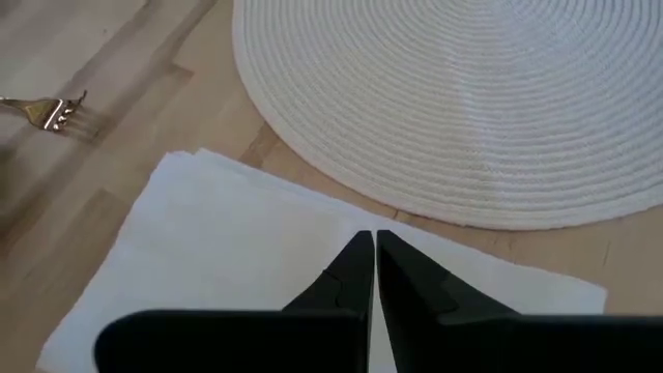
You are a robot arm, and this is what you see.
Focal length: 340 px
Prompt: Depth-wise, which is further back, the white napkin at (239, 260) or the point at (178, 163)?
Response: the point at (178, 163)

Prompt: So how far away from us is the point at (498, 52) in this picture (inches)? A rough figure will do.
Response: 9 inches

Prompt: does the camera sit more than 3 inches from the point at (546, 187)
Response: yes

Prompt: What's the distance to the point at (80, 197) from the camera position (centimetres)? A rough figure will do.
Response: 22 centimetres

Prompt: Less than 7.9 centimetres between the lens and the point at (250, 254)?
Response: no

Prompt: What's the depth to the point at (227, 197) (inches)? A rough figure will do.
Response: 8 inches

